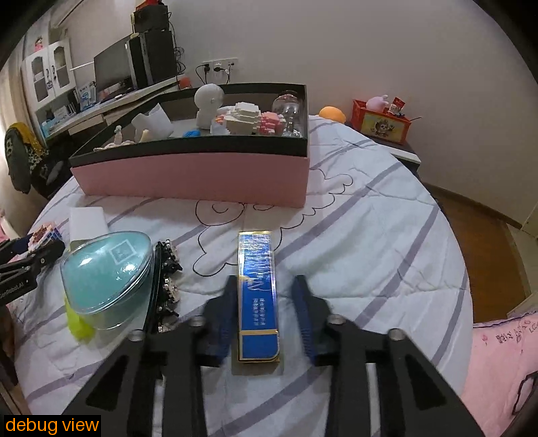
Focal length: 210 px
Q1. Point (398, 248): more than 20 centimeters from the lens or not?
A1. no

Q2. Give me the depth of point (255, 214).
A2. 15.9 centimeters

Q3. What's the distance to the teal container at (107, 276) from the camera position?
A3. 9.3 centimeters

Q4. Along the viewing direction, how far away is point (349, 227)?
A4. 14.5 centimeters

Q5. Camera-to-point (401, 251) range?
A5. 12.8 centimeters

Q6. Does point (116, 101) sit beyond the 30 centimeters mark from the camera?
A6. yes

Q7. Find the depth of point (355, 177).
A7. 18.7 centimeters

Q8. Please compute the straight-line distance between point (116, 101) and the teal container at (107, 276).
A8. 118.5 centimeters

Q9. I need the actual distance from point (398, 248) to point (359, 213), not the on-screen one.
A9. 4.3 centimeters

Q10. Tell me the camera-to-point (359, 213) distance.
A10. 15.4 centimeters

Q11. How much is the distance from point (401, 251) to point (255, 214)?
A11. 11.5 centimeters

